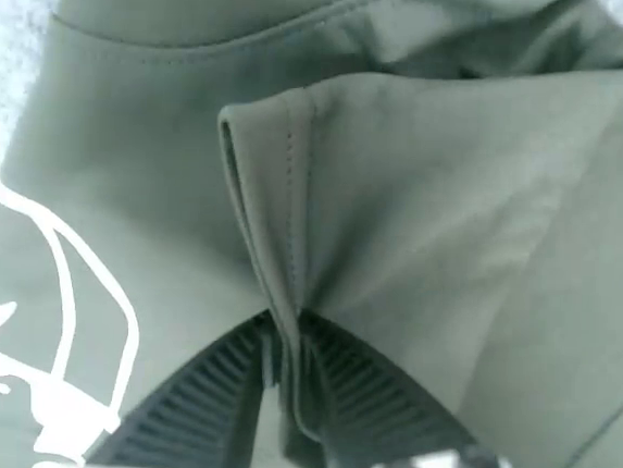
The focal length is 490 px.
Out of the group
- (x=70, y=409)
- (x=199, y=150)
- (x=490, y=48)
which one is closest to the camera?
(x=490, y=48)

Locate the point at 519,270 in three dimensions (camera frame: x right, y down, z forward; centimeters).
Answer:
(5.7, 1.0, 13.4)

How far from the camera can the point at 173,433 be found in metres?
0.087

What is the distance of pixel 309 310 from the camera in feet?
0.429

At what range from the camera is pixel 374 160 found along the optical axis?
125 millimetres

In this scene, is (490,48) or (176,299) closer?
(490,48)

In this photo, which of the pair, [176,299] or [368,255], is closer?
[368,255]

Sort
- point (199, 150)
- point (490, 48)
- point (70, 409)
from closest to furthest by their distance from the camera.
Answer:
point (490, 48), point (199, 150), point (70, 409)

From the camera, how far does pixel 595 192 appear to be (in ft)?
0.441

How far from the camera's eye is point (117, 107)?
136mm

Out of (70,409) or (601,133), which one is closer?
(601,133)

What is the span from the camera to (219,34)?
12.8cm

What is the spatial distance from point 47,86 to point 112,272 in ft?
0.183

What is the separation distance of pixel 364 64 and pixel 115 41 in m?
0.065

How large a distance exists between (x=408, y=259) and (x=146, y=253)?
78mm

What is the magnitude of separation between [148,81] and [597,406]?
164mm

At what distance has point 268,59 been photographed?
12.5cm

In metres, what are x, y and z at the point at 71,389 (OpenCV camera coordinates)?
(-0.080, 0.052, 0.166)

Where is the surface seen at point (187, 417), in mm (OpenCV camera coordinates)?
(-23, 34, 91)

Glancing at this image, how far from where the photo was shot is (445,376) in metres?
0.140

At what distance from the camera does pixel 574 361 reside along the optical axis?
0.149 m

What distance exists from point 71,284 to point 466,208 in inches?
4.75

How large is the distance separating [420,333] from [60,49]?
12.5cm
